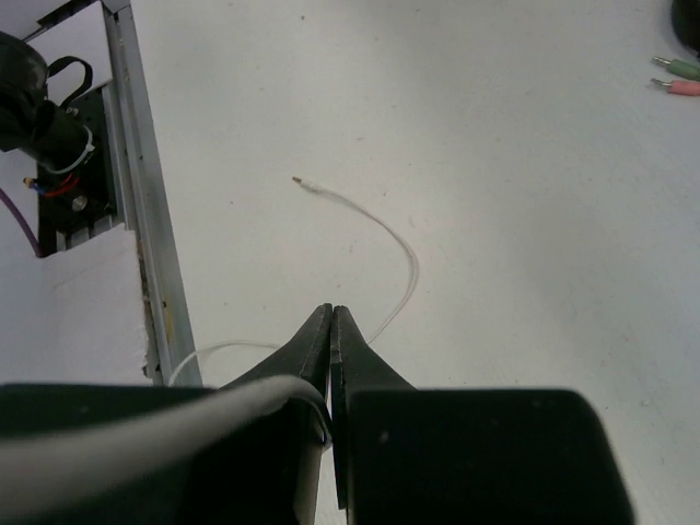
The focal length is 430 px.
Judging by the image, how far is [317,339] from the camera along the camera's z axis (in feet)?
0.358

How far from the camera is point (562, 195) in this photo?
324mm

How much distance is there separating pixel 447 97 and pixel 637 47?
15.7cm

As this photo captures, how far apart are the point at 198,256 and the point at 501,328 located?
274 millimetres

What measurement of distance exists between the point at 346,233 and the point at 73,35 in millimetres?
562

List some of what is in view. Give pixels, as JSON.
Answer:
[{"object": "cable", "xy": [165, 420]}]

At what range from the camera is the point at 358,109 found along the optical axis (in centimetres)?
41.4

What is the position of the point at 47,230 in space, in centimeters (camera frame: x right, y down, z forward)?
(-34.3, -4.4, 47.9)

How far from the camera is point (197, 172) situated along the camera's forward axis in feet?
1.455

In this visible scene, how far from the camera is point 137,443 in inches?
1.22

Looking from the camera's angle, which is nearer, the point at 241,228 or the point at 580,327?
the point at 580,327

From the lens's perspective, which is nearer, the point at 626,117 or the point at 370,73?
the point at 626,117

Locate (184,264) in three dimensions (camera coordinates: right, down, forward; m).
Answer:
(-0.156, -0.005, 0.402)

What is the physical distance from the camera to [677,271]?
282 millimetres

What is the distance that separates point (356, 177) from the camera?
15.13 inches

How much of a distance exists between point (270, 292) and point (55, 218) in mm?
295

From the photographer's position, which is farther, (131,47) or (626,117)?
(131,47)

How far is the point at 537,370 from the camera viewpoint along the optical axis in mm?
284
